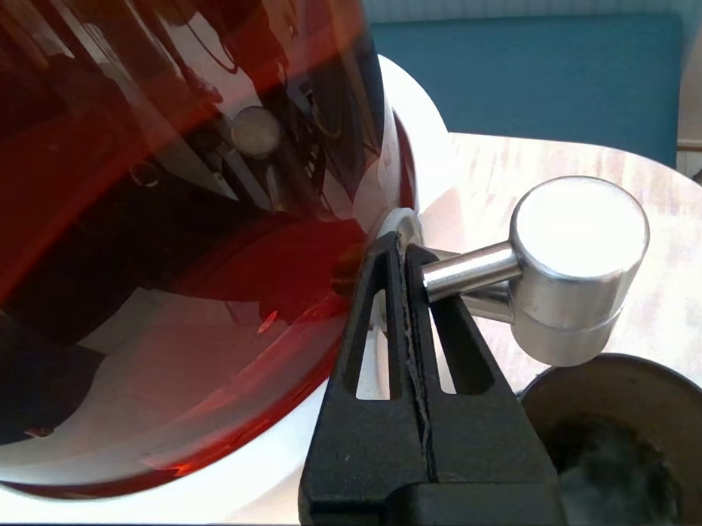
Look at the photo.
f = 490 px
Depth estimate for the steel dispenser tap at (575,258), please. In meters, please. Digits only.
0.090
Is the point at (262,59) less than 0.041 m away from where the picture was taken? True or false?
false
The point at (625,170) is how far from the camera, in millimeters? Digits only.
405
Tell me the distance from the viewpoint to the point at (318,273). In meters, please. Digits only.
0.115
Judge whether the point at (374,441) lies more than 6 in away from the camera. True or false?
false
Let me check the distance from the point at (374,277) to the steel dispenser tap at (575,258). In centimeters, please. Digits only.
4.2
